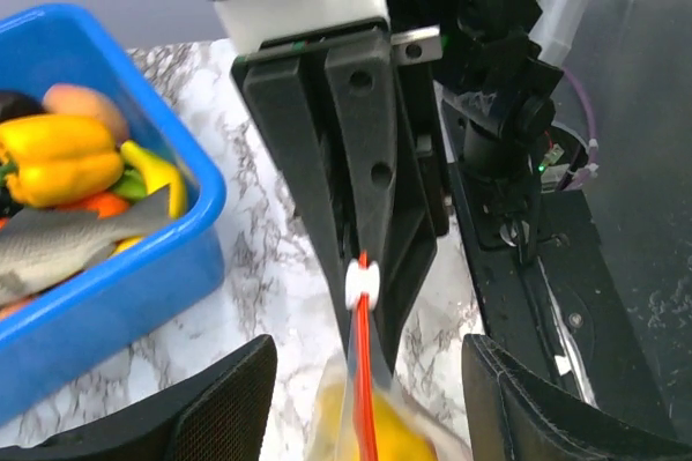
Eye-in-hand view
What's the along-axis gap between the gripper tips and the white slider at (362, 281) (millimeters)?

37

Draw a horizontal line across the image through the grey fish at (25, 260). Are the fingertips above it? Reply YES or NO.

NO

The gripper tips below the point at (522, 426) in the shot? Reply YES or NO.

NO

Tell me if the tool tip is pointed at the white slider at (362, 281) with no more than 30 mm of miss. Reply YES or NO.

YES

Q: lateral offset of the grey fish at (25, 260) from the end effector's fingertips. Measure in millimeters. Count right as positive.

-260

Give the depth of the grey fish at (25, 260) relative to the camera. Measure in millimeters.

363

